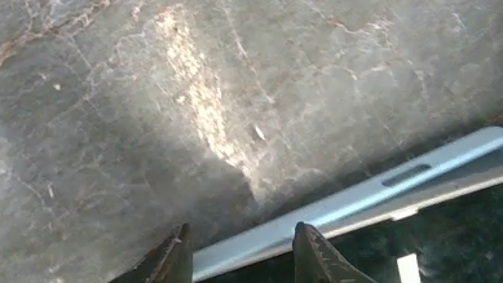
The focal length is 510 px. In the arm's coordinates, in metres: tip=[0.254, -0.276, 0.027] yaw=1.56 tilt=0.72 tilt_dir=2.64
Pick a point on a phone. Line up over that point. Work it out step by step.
Phone: pixel (450, 247)
Going straight down, the gripper lands at: (224, 221)
Offset right in the image ≈ 0.072 m
Offset up in the image ≈ -0.011 m
Image right, in the arm's axes = (cos(yaw), sin(yaw)) = (cos(1.56), sin(1.56)) = (0.011, 1.000)
Image up, in the arm's axes = (-sin(yaw), cos(yaw)) = (-1.000, 0.011)
Move = offset right · image right + offset up · image up = 0.072 · (0.011, 1.000) + (-0.011) · (-1.000, 0.011) = (0.012, 0.072) m
New position = tip + move = (0.254, -0.276) + (0.012, 0.072) = (0.266, -0.204) m
Length of the move = √(0.012² + 0.072²) = 0.073 m
Lined up before the move (within 0.02 m)? 0.073 ≥ 0.02, so no
